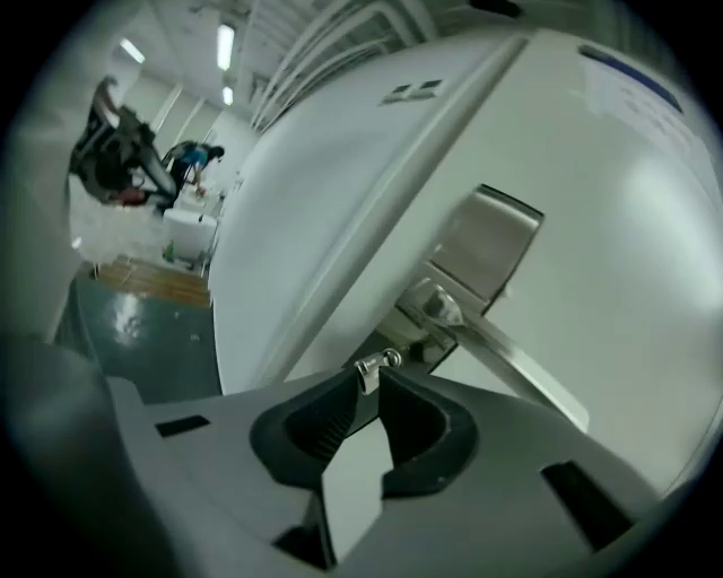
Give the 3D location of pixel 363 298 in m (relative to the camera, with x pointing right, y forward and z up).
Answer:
(0.000, 0.216, -0.016)

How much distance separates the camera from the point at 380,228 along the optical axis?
0.828 ft

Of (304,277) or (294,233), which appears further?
(294,233)

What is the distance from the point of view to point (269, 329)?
1.366 feet

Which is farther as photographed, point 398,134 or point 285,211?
point 285,211

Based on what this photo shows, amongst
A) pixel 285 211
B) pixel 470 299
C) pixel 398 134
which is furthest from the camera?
pixel 285 211

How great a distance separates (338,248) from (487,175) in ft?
0.816

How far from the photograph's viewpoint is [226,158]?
244.8 cm

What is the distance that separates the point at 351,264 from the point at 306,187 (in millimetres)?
383

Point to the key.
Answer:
(377, 366)

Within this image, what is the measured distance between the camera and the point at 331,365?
222mm

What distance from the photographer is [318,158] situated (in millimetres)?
503

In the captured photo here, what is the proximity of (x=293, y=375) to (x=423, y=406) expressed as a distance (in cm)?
26.8

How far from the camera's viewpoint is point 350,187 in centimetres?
34.9

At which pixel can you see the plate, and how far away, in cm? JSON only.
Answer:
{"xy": [489, 241], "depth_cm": 14.0}

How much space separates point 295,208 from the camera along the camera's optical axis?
48.5 cm

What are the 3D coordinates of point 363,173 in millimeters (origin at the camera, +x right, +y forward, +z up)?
(0, 339, 250)

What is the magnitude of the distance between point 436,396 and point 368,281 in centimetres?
16.4

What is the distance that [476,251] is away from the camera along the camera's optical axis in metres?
0.146
